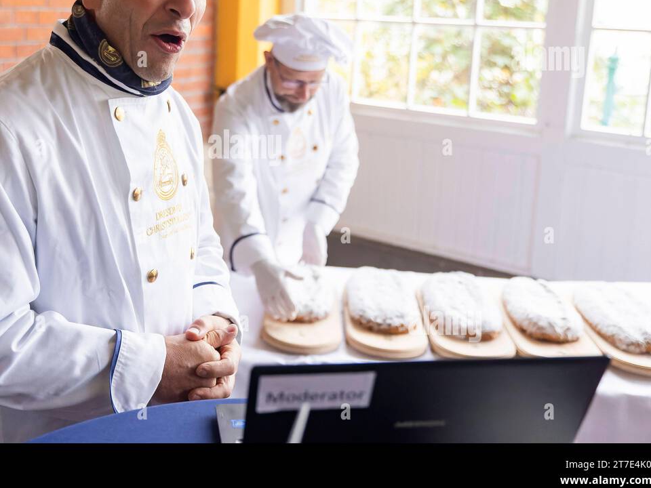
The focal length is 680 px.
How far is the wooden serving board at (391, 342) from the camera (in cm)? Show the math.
Edge pixels: (344, 331), (428, 340)
Real span ≈ 21.8 cm
Span in the image = √((428 - 344)² + (340 - 331)²) = 84 px
Distance from the camera = focal length · real span / span in the image = 680 · 21.8 / 84 = 176.5 cm
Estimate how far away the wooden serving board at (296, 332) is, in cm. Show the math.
Edge pixels: (262, 340), (342, 327)
Real span ≈ 21.4 cm
Span in the image = √((342 - 262)² + (340 - 327)²) = 81 px
Distance from the camera = focal length · real span / span in the image = 680 · 21.4 / 81 = 179.7 cm
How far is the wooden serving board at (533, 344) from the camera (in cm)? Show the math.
Edge pixels: (502, 309), (601, 353)
Real span ≈ 27.9 cm
Span in the image = √((601 - 502)² + (353 - 309)²) = 108 px
Distance from the camera = focal length · real span / span in the image = 680 · 27.9 / 108 = 175.7 cm
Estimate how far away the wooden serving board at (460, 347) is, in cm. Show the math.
Edge pixels: (420, 310), (516, 355)
Real span ≈ 26.8 cm
Span in the image = √((516 - 420)² + (355 - 310)²) = 106 px
Distance from the camera = focal length · real span / span in the image = 680 · 26.8 / 106 = 171.9 cm
